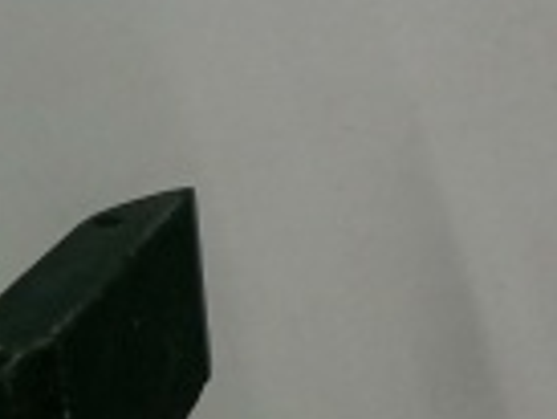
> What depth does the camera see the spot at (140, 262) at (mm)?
The range from the camera to the spot at (140, 262) is 89 millimeters.
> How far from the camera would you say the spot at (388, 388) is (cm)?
The range from the camera to the spot at (388, 388) is 21.7 centimeters.
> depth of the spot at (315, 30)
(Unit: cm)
The estimated depth of the spot at (315, 30) from the camera is 24.3 centimeters.
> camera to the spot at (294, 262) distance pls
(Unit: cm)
The z-distance from the camera to the spot at (294, 262) is 22.9 centimeters.
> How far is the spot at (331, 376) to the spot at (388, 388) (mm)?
The segment joining the spot at (331, 376) and the spot at (388, 388) has a length of 14 millimeters.
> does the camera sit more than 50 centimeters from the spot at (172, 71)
no
